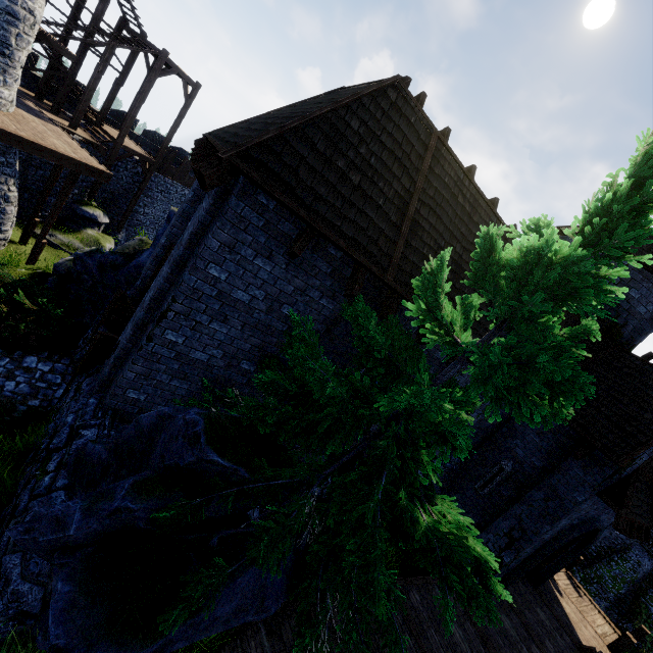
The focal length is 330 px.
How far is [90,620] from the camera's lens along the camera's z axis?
3.29 m

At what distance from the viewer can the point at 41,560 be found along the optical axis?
4.17 m

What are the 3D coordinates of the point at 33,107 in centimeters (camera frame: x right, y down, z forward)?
(-1491, -1112, 1659)

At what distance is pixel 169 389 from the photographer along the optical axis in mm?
6551

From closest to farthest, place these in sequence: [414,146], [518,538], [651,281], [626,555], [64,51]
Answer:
[414,146] → [518,538] → [651,281] → [64,51] → [626,555]

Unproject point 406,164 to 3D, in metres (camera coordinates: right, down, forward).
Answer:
(1.63, -3.29, 6.64)

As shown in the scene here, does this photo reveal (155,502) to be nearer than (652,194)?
Yes

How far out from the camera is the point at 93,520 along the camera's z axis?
328 centimetres

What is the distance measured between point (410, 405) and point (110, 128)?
2896 centimetres

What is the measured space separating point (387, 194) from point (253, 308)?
3389 millimetres

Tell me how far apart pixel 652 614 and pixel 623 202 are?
38.8m

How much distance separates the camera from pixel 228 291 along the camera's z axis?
591cm

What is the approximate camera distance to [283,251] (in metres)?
5.88

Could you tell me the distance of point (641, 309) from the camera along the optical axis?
12.0 m

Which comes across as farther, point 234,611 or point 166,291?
point 166,291

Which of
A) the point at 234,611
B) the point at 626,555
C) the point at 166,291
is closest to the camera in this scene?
the point at 234,611

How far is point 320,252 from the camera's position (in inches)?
241

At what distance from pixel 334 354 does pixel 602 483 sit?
8.97m

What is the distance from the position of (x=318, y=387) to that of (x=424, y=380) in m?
1.64

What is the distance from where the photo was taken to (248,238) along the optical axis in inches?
219

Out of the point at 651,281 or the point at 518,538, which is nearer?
the point at 518,538

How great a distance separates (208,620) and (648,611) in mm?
39485

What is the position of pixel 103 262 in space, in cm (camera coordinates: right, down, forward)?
(-749, -214, 1097)
